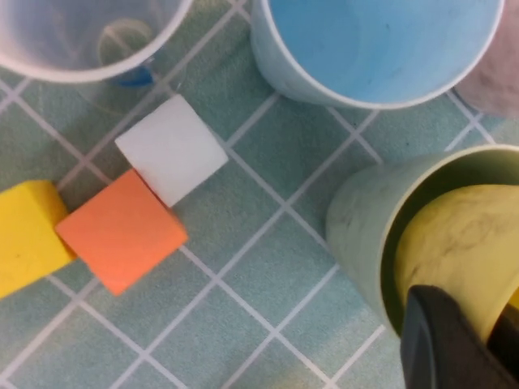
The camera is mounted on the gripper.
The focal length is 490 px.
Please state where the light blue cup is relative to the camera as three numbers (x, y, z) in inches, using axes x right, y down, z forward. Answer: 2.1, -2.4, 8.4
